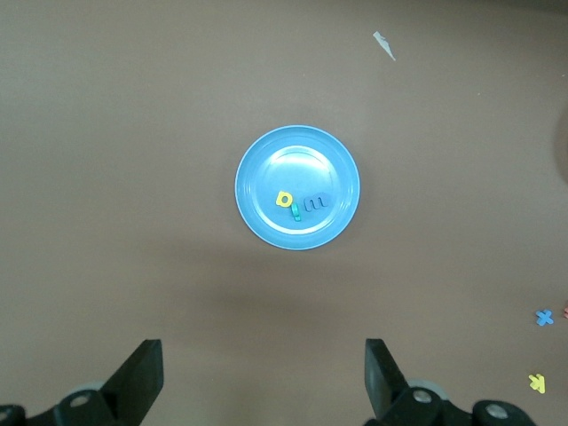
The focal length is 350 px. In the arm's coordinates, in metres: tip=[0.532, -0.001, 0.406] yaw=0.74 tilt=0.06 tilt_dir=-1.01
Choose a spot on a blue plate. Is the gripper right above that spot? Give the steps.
Blue plate: at (297, 151)
Where the gripper would land: (283, 219)
Error right in the picture ≈ 0.025 m
Error up in the picture ≈ 0.111 m
Picture right, in the arm's axes = (cos(yaw), sin(yaw)) = (cos(0.74), sin(0.74)) = (0.738, 0.674)
Picture up, in the arm's axes = (-sin(yaw), cos(yaw)) = (-0.674, 0.738)
Move = error right × picture right + error up × picture up = 0.025 × (0.738, 0.674) + 0.111 × (-0.674, 0.738) = (-0.056, 0.099) m
Goal = tip + move = (0.532, -0.001) + (-0.056, 0.099) = (0.476, 0.098) m
Distance to move = √((-0.056)² + 0.099²) = 0.114 m
Lined up (within 0.02 m)? 0.114 ≥ 0.02, so no
